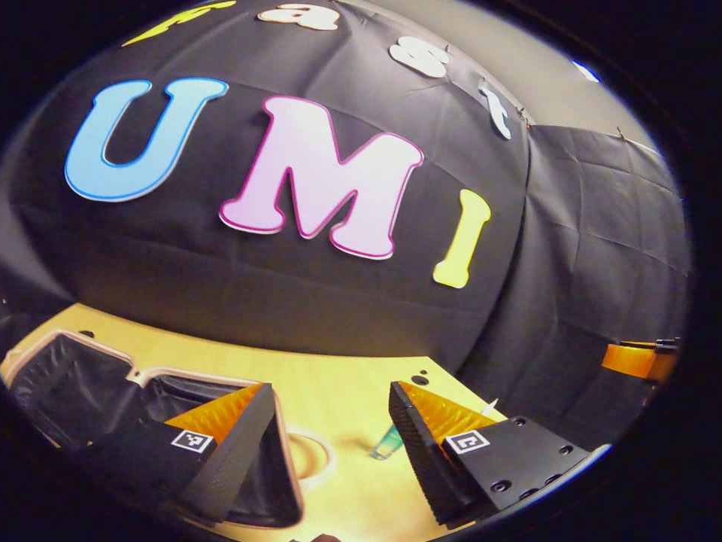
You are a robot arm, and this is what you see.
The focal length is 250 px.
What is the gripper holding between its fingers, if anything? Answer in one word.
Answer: Nothing
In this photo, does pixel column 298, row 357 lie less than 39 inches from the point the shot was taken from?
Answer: Yes
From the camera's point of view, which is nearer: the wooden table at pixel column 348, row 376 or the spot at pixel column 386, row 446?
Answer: The spot at pixel column 386, row 446
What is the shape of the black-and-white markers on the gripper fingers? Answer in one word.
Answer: Square
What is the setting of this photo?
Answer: It shows a light wooden tabletop in front of a black cloth backdrop with large colourful letters on it.
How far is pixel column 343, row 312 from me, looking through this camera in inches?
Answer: ~21.8 inches
